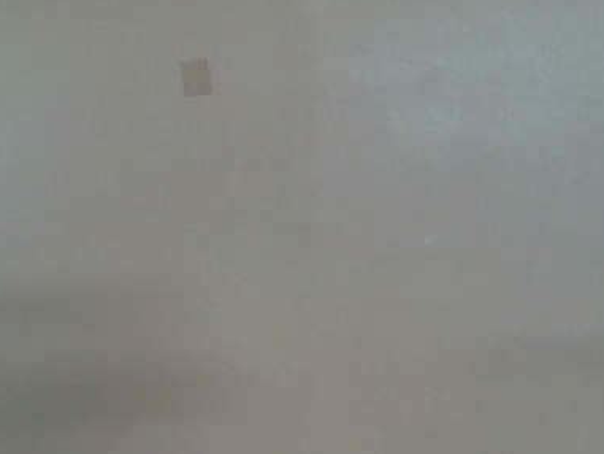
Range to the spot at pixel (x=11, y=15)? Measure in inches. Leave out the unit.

20

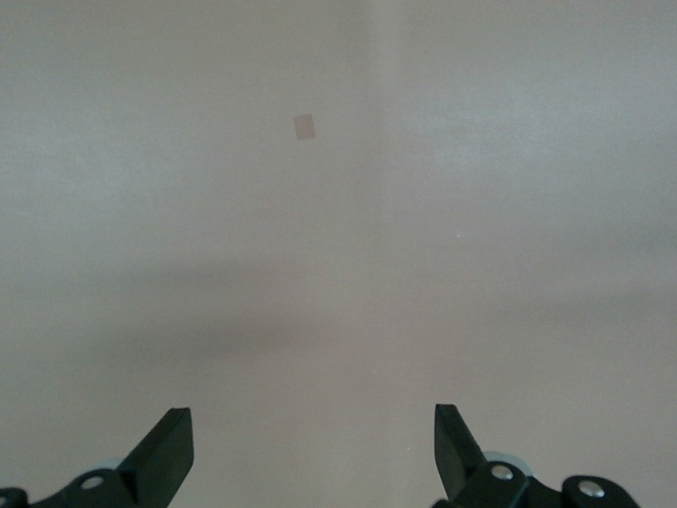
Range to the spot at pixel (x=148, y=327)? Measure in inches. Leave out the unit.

22

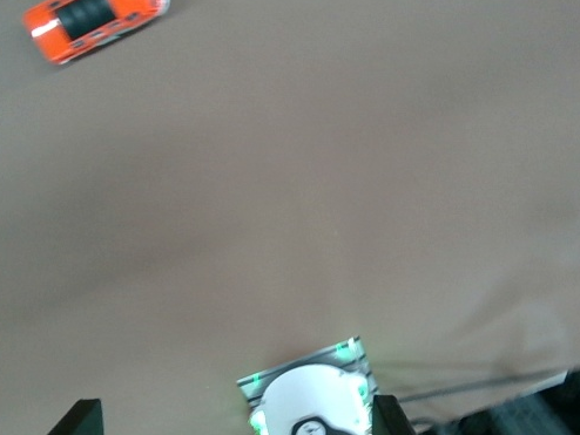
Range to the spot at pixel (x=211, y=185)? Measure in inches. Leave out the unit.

21

